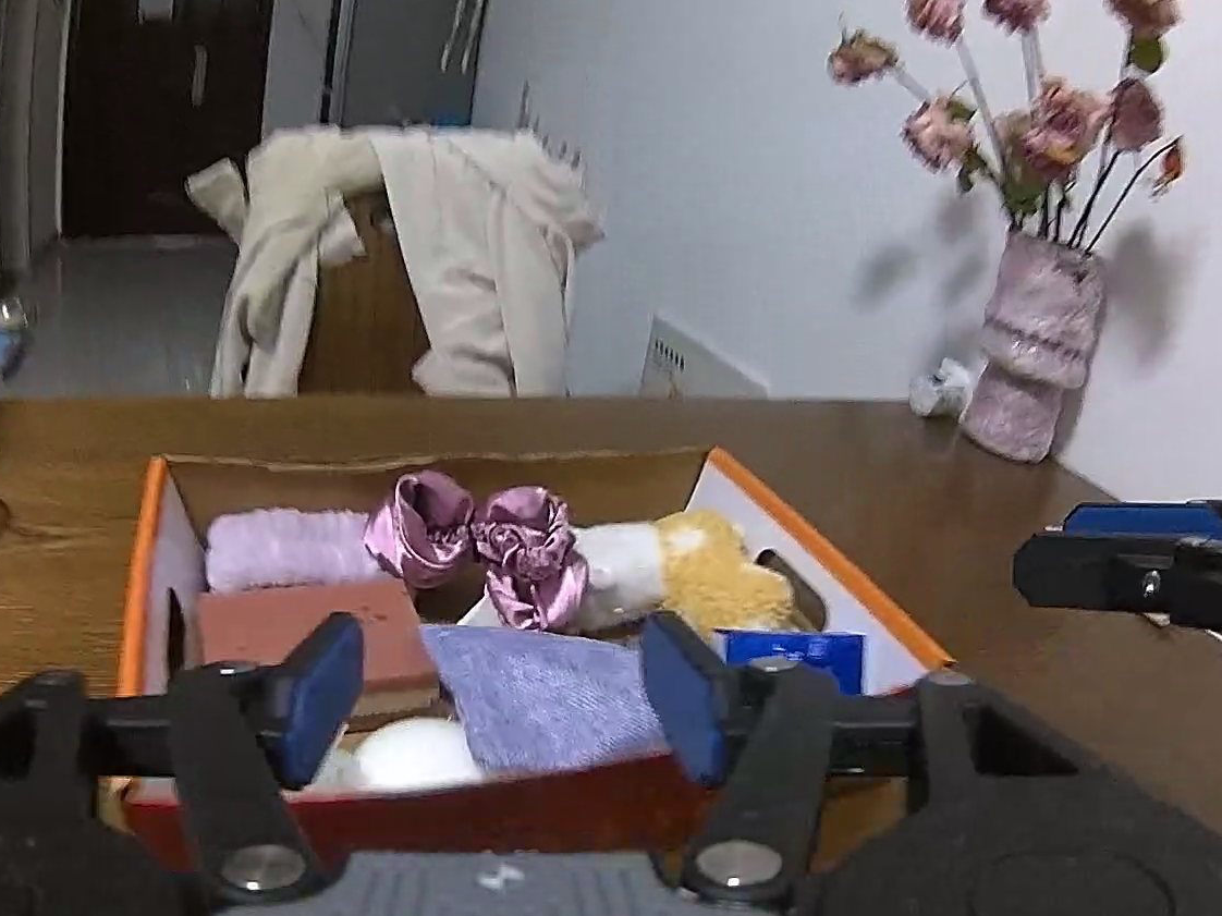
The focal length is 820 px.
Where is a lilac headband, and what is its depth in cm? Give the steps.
Location: (426, 530)
Opposite edges: (385, 503), (587, 580)
Apparent size = √((587 − 385)² + (580 − 503)²) = 216 px
True size ≈ 10.7 cm
Depth = focal length × true size / apparent size = 820 × 10.7 / 216 = 40.6 cm
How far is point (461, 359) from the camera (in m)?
1.19
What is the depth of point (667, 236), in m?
1.67
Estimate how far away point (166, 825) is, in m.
0.21
